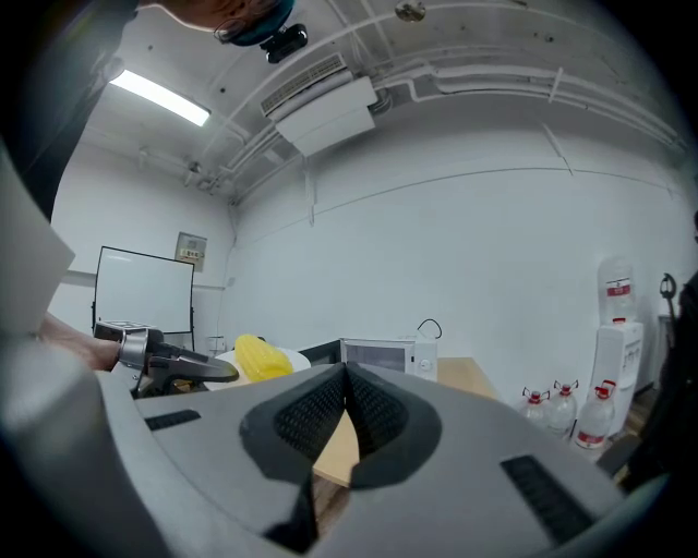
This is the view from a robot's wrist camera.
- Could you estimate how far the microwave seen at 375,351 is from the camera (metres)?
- approx. 0.66 metres
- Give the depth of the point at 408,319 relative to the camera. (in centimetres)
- approx. 111 centimetres
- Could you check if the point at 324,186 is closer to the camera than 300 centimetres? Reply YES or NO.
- YES
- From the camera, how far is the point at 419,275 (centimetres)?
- approx. 111 centimetres
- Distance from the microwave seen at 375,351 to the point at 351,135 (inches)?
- approx. 74 inches
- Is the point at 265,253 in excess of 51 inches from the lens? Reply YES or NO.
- YES
